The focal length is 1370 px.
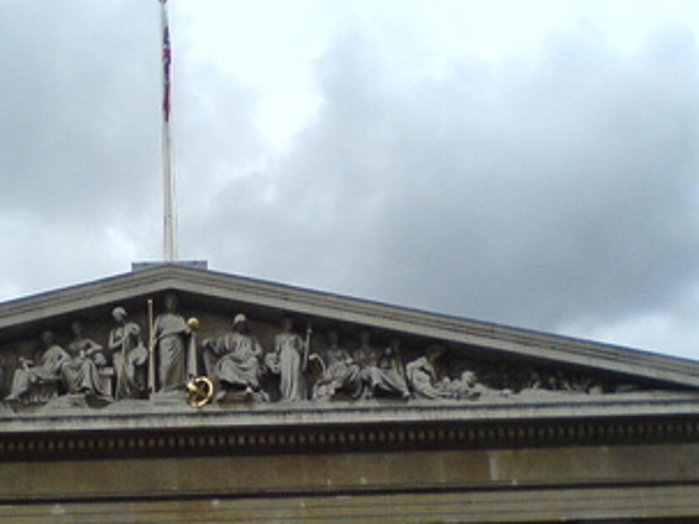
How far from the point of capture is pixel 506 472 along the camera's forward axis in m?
26.1

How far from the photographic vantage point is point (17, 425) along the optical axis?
24972 millimetres

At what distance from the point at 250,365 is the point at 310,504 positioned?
2869mm

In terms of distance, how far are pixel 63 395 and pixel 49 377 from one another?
0.46 metres

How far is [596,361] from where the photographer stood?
26.8 m

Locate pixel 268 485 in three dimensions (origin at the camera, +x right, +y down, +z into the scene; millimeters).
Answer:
(-1503, 4199, 25550)

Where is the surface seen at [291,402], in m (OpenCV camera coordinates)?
(-1.08, 2.65, 25.77)

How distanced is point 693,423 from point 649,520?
2037 mm

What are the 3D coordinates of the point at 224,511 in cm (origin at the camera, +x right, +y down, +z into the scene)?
(-231, 464, 2528)

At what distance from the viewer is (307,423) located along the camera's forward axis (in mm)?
25568

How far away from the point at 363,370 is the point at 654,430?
5619 millimetres

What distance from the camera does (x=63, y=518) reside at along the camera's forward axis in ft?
81.8

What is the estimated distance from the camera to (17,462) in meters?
25.3

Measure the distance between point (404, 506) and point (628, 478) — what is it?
4287 mm

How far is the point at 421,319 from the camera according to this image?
87.7ft

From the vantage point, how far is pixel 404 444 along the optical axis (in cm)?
2608

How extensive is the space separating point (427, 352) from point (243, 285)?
150 inches

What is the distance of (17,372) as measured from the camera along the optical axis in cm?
2573
